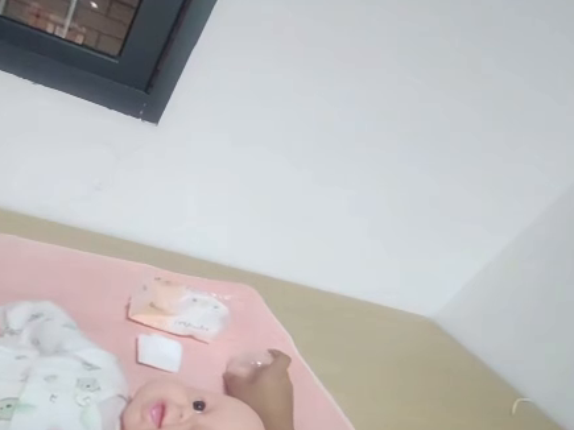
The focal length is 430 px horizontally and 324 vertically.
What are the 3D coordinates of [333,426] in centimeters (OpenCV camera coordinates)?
(5.4, 32.1, 46.9)

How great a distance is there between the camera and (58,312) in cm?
41.7

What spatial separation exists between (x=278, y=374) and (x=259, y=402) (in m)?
0.058

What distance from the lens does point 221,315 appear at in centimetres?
53.8

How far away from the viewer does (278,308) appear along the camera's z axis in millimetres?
750

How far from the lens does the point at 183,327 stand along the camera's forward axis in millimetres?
514

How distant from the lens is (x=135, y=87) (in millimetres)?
723

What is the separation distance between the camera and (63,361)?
0.274m

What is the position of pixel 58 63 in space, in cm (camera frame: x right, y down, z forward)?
(-35.7, -31.3, 67.1)

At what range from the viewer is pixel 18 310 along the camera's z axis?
0.399 meters

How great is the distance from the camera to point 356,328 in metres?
0.778

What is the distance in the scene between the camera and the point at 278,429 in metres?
0.360

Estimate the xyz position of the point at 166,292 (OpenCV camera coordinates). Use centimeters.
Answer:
(-15.8, 13.7, 54.3)
